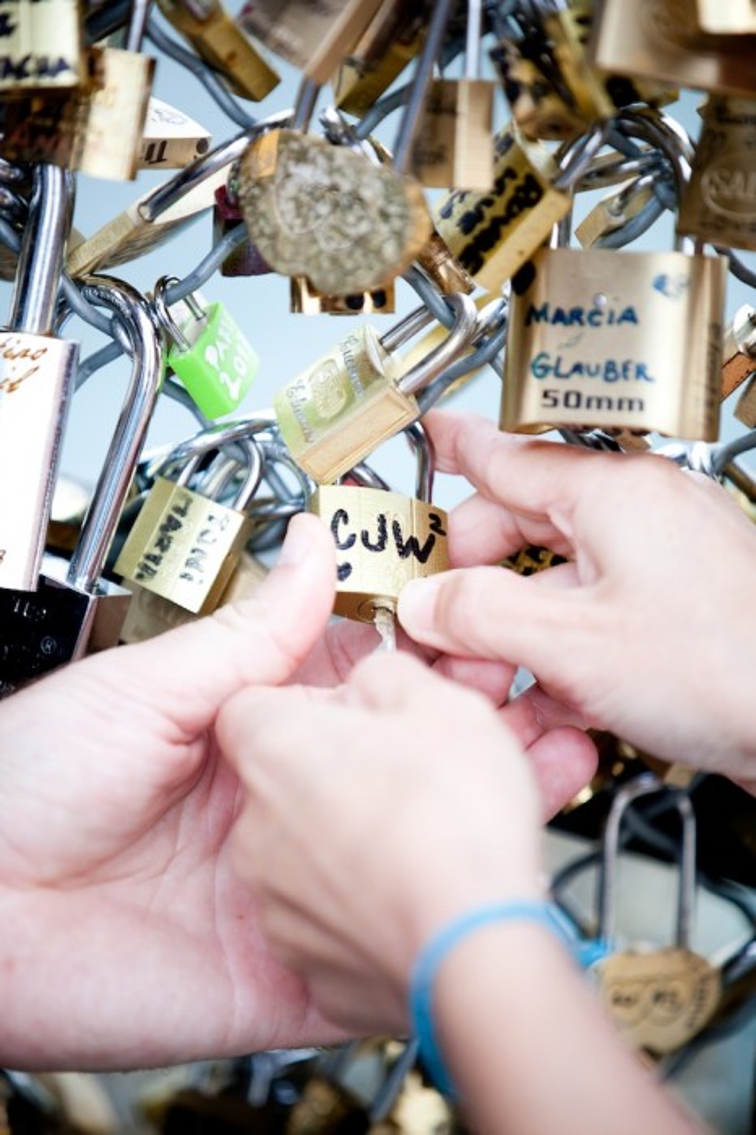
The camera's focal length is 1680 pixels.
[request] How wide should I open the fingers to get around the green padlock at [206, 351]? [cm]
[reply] 2.0 cm.
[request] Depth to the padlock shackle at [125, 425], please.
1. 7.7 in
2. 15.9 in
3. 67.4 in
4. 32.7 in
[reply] 2
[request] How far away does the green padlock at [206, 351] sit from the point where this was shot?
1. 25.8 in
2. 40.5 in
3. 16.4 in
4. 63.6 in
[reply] 3
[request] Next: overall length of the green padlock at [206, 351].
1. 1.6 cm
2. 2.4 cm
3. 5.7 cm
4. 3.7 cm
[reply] 4
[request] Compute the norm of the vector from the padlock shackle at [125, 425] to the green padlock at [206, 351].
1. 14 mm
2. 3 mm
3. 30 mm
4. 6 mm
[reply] 3
